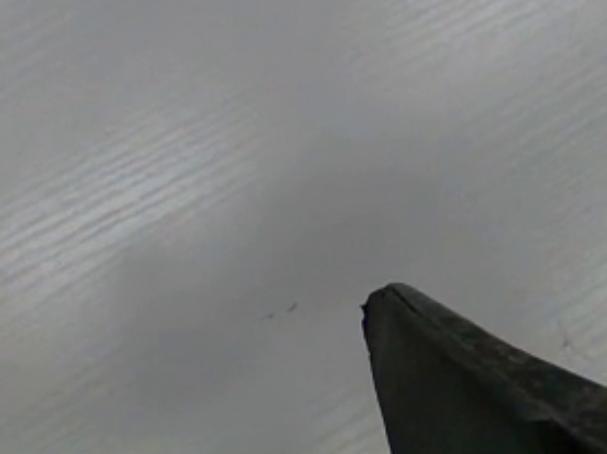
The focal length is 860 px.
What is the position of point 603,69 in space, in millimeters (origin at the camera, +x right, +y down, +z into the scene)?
(88, -47, 271)

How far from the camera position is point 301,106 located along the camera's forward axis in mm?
267

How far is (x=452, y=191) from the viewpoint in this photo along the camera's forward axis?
270 millimetres

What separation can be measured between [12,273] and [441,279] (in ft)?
0.438

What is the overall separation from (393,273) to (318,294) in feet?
0.077

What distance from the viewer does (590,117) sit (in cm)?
27.1

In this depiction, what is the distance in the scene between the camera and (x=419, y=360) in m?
0.127

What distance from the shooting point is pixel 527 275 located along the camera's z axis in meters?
0.272

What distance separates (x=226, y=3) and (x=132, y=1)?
0.030 metres

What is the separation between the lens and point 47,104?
0.262m

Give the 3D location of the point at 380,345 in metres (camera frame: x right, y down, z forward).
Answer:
(0.013, 0.020, 0.150)

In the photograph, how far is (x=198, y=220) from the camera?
10.48 inches

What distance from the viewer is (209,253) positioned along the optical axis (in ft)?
0.875

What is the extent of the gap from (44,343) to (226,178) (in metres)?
0.078

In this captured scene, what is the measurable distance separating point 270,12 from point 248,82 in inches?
0.89

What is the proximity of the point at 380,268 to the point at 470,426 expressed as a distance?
0.533 feet

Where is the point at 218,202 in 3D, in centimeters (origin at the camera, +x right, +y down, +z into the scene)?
(-2.7, -0.8, 26.6)

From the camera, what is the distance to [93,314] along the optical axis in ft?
0.870
